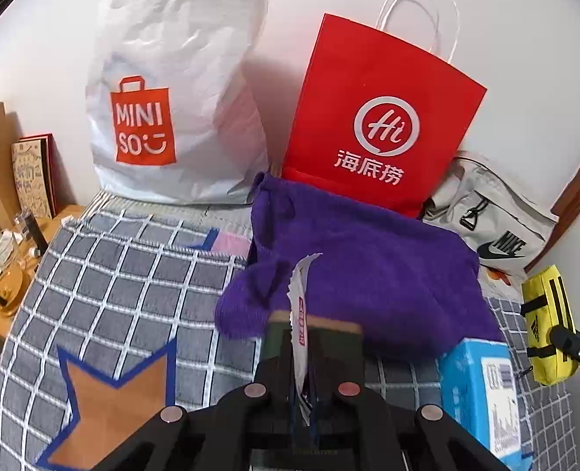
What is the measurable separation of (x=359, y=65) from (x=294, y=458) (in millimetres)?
370

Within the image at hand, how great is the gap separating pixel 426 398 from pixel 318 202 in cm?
28.7

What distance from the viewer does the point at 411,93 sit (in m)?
0.27

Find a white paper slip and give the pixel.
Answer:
(300,289)

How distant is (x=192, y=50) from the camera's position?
0.19 m

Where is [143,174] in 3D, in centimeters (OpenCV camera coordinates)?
(-17.5, -7.8, 28.1)

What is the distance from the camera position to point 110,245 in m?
0.27

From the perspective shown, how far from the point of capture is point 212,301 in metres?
0.25

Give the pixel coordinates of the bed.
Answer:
[129,280]

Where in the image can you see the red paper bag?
(383,124)

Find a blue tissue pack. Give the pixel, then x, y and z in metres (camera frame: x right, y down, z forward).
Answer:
(481, 398), at (0.188, 0.152, 0.174)

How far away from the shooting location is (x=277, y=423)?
0.06 m

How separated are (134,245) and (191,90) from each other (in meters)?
0.18

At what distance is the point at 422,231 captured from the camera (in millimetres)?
385

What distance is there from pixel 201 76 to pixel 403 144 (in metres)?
0.26

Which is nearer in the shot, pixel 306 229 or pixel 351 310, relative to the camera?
pixel 351 310

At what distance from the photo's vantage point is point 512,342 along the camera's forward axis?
0.31m

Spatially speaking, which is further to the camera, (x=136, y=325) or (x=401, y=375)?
(x=401, y=375)

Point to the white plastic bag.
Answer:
[172,98]

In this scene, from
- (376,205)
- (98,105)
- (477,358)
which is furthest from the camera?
(376,205)

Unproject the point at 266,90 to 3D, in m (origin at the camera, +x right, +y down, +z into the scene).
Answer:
(-0.040, -0.237, 0.388)

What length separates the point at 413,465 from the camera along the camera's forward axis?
1.70 inches
